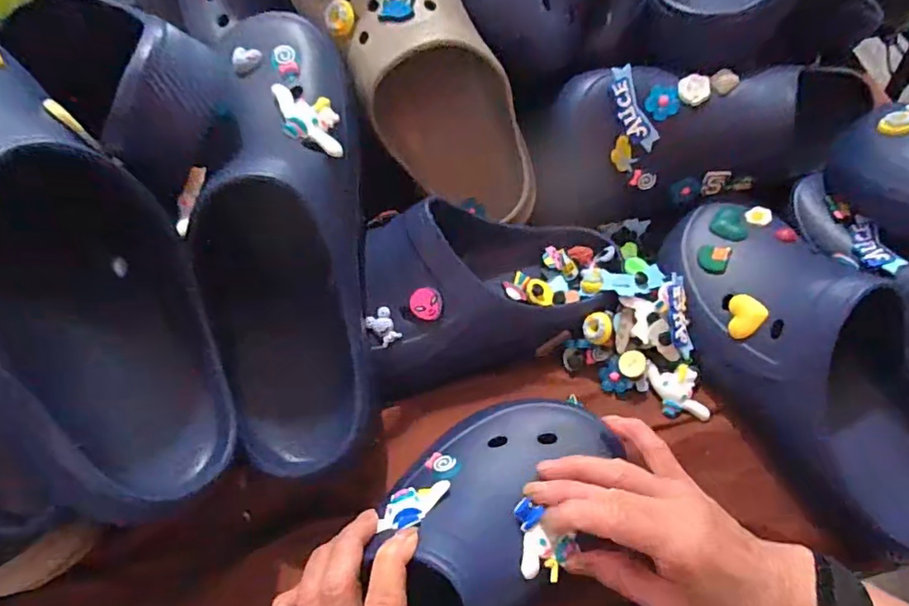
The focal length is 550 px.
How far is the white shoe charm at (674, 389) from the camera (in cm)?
43.3
